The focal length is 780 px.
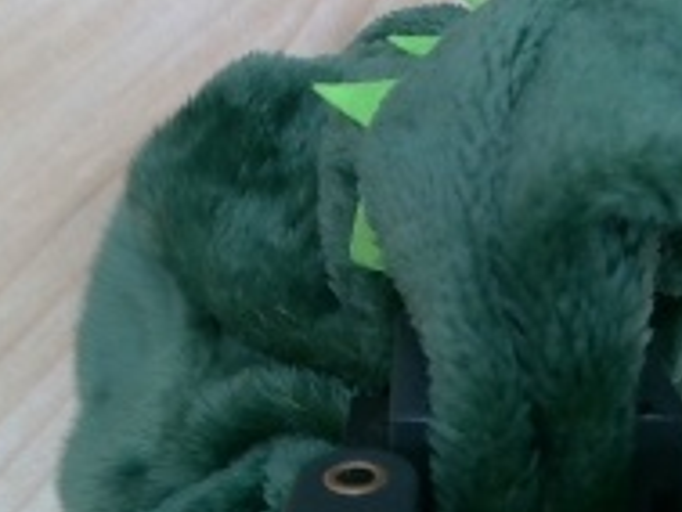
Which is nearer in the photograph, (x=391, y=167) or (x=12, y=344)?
(x=391, y=167)

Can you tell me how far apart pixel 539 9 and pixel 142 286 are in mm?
86

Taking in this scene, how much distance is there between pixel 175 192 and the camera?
0.120 m

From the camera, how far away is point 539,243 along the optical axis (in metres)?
0.070

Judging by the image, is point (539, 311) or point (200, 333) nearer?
point (539, 311)

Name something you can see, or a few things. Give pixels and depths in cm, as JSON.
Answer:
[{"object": "green plush toy", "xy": [528, 218], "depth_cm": 7.0}]

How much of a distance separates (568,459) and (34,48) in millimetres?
188

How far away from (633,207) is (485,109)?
0.018m

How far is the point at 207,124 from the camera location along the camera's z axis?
118 millimetres

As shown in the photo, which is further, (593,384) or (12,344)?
(12,344)

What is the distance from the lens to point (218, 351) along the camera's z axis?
0.124 meters

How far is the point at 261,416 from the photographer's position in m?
0.112

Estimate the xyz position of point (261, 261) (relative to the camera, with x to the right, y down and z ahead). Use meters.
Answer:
(-0.011, 0.001, 0.114)

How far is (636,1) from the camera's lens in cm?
7.7

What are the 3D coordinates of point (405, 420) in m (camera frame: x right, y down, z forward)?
(0.007, 0.016, 0.077)

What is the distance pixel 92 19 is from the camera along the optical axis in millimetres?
217

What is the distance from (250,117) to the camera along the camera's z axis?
0.383ft

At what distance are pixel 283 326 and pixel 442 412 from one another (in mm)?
43
